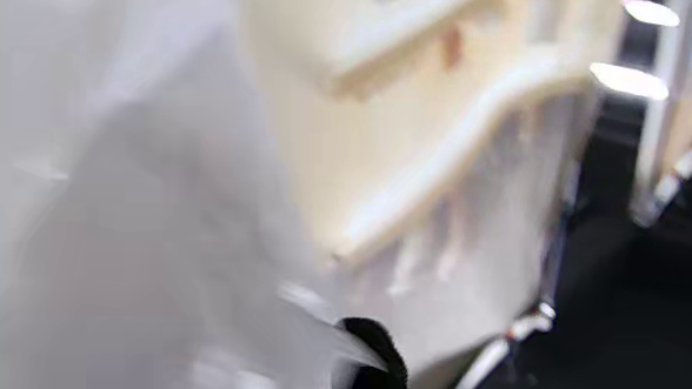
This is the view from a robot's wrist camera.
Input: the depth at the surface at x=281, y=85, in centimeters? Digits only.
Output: 56.5
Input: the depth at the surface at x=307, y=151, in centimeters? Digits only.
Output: 60.8
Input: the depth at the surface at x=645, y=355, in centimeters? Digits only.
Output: 282.9
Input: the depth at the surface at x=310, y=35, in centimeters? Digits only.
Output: 58.3
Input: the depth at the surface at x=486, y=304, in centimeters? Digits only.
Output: 110.4
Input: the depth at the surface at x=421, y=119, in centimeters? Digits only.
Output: 76.2
